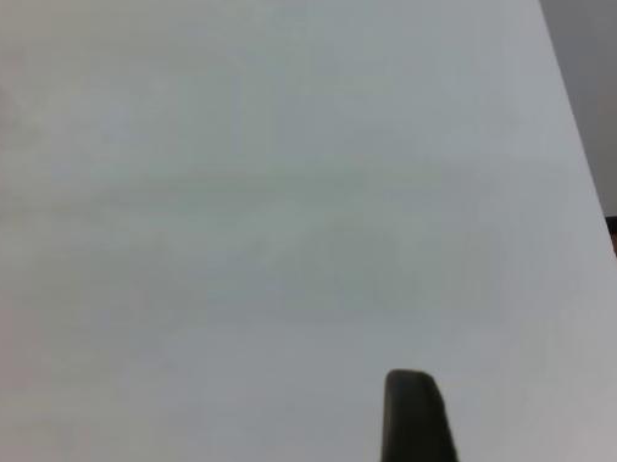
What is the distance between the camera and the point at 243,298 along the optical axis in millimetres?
499

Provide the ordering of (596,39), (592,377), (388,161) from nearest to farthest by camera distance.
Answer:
1. (592,377)
2. (388,161)
3. (596,39)

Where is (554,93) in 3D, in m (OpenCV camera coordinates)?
(0.193, -0.109, 0.596)

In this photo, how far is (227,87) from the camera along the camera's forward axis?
0.588 metres

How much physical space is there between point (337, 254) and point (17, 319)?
0.715 ft

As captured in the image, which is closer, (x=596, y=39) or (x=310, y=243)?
(x=310, y=243)

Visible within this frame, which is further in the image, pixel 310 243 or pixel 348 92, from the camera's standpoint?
pixel 348 92

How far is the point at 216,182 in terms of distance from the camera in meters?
0.544

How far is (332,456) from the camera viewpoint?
1.473 ft

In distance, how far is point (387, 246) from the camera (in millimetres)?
522

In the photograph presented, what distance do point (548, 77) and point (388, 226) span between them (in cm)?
19.5

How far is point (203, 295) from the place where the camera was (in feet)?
1.636

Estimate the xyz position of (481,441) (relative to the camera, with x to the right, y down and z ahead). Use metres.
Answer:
(0.103, 0.127, 0.456)

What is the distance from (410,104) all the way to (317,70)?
0.080 meters

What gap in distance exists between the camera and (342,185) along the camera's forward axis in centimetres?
54.7

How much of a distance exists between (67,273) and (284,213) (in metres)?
0.156

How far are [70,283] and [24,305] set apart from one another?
0.032 meters

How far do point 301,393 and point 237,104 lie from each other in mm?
237

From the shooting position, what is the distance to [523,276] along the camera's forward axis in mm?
514

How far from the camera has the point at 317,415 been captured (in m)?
0.461

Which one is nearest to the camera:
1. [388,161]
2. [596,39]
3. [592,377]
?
[592,377]

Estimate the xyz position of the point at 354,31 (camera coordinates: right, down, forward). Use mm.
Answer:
(38, -168, 623)
